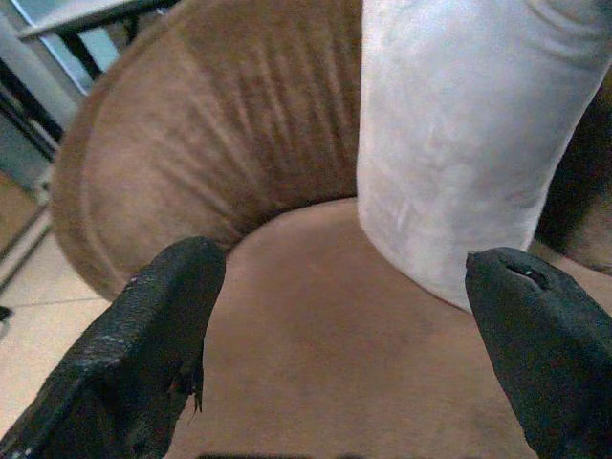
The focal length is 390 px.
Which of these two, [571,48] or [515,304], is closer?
[515,304]

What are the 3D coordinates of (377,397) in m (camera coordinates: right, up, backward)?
(0.075, -0.186, -0.434)

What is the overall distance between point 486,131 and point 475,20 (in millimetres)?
93

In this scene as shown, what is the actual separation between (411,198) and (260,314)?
0.263m

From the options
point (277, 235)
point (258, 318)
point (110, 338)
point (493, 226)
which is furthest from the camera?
point (277, 235)

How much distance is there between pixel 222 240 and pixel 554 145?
497 millimetres

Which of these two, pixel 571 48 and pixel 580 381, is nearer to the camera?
pixel 580 381

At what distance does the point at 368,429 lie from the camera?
41.8cm

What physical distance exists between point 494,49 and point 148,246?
1.631 feet

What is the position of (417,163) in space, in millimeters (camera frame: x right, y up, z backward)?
(118, 73, -427)

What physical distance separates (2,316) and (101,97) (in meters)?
1.152

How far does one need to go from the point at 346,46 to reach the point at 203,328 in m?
0.544

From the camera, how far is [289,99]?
58.8 cm

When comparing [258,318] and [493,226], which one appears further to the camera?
[258,318]

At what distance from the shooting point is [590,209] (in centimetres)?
43.6

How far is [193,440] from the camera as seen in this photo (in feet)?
1.569

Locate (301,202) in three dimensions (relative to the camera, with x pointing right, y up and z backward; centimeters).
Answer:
(-1.4, 5.1, -70.0)

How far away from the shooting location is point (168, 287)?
0.072m

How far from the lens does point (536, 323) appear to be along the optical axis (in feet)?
0.239

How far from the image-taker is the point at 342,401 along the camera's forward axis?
1.446 feet

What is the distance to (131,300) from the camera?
6.8 cm

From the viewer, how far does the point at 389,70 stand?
407 millimetres

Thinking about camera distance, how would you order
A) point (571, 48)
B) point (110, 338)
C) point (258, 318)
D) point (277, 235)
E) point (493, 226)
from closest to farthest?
point (110, 338) < point (571, 48) < point (493, 226) < point (258, 318) < point (277, 235)
